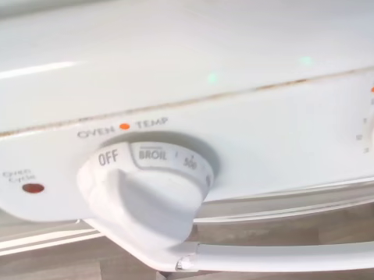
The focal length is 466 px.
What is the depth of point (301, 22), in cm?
16.8
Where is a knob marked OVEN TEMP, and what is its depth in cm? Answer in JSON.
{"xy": [141, 198], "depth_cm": 19.9}
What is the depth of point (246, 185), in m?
0.250
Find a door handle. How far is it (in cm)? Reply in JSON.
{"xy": [333, 253], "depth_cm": 30.0}
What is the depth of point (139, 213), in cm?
19.8
